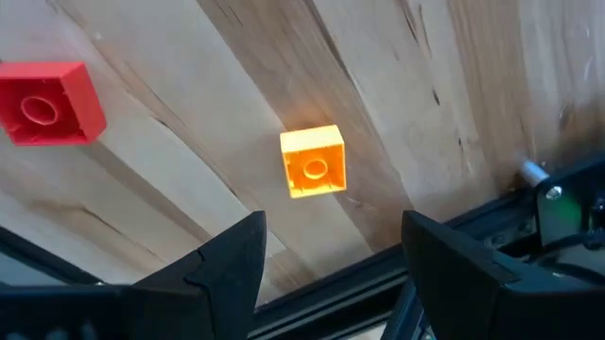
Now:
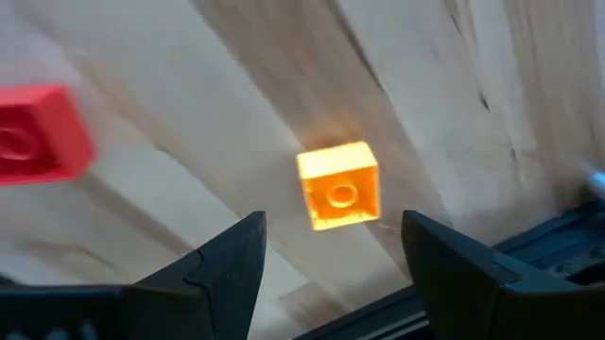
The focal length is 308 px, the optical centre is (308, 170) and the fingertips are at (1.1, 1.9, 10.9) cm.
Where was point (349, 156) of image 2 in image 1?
[322, 136]
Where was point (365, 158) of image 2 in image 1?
[335, 138]
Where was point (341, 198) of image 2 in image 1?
[314, 171]
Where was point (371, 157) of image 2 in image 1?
[339, 137]
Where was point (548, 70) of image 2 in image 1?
[487, 75]
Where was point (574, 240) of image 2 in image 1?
[507, 217]
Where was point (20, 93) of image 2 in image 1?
[49, 68]
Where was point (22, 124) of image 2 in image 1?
[48, 94]
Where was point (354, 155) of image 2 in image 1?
[325, 135]
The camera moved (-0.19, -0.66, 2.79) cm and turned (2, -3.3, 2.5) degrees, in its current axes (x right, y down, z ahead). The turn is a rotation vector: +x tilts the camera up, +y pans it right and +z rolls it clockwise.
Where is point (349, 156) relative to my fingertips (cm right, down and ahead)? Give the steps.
Match in image 1: (322, 136)
Lens distortion: small
Corrected for the turn = (322, 136) rotated by (-2, 3.3, -2.5) degrees = (338, 146)
Shift in x = 338 − 349 = -11 px
Pixels from centre = 338 − 308 = 30 px
Depth = (focal length × move right − pixels from centre × move ahead) / shift = (308 × (-0.19) − 30 × 2.79) / (-11) = (-58.52 − 83.7) / (-11) = -142.22 / (-11) = 12.9 cm
Right of the camera = (x − centre x) × depth / focal length = (349 − 308) × 12.9 / 308 = 1.7 cm
Down from the camera = (y − centre y) × depth / focal length = (156 − 170) × 12.9 / 308 = -0.6 cm
From the fingertips = (right, down, depth) − fingertips = (1.7, -0.6, 12.9) − (1.1, 1.9, 10.9) = (0.6, -2.5, 2.0) cm
Would the fingertips close on that exact spot? no
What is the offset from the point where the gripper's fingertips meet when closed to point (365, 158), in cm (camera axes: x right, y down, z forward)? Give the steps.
Match in image 1: (335, 138)
Lens distortion: small
Corrected for the turn = (335, 138) rotated by (-2, 3.3, -2.5) degrees = (352, 147)
Shift in x = 352 − 365 = -13 px
Pixels from centre = 352 − 308 = 44 px
Depth = (focal length × move right − pixels from centre × move ahead) / shift = (308 × (-0.19) − 44 × 2.79) / (-13) = (-58.52 − 122.76) / (-13) = -181.28 / (-13) = 13.9 cm
Right of the camera = (x − centre x) × depth / focal length = (365 − 308) × 13.9 / 308 = 2.6 cm
Down from the camera = (y − centre y) × depth / focal length = (158 − 170) × 13.9 / 308 = -0.5 cm
From the fingertips = (right, down, depth) − fingertips = (2.6, -0.5, 13.9) − (1.1, 1.9, 10.9) = (1.5, -2.4, 3.0) cm
Would the fingertips close on that exact spot? no
